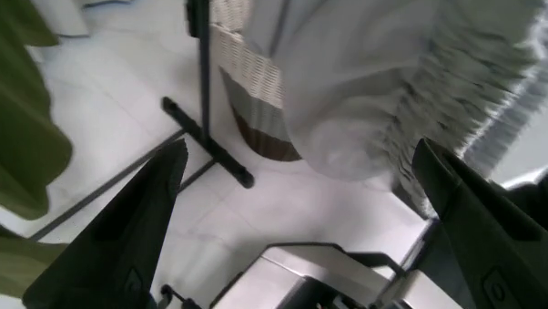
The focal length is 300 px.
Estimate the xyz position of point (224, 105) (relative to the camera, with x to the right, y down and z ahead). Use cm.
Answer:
(-17.2, -17.1, 103.0)

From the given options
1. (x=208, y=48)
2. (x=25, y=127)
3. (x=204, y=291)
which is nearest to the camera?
(x=25, y=127)

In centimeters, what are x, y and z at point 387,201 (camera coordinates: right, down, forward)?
(39.1, 16.3, 100.3)

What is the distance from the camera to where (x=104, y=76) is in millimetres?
989

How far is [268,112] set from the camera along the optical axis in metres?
0.72

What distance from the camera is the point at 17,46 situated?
1.201 ft

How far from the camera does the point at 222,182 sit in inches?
36.28

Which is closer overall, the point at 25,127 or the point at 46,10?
the point at 25,127

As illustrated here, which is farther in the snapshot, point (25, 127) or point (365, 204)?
point (365, 204)

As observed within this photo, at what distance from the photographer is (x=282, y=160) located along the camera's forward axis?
3.201 feet

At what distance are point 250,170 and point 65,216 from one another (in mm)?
521

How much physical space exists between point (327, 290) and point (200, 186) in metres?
0.47

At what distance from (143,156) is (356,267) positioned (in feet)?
2.22

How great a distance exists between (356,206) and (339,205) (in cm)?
6.2

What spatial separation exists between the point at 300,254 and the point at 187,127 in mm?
555

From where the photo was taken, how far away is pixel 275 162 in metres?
0.98

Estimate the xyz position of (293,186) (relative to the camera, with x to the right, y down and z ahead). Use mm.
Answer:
(65, 105, 963)

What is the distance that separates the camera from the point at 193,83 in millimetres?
1045

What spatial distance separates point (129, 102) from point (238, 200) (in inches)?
19.04

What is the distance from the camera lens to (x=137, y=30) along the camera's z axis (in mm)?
1106

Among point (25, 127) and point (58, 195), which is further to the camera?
point (58, 195)

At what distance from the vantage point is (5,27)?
13.66 inches

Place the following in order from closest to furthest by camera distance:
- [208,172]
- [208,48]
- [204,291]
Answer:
[208,48] < [204,291] < [208,172]
